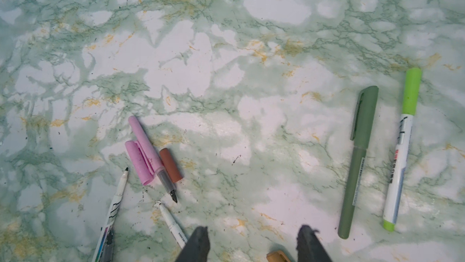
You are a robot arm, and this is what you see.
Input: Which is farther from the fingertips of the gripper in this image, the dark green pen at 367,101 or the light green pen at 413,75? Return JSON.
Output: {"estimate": "light green pen"}
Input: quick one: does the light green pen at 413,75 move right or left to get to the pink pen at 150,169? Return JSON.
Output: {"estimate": "left"}
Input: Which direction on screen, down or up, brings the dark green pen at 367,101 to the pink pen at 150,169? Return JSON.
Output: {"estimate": "down"}
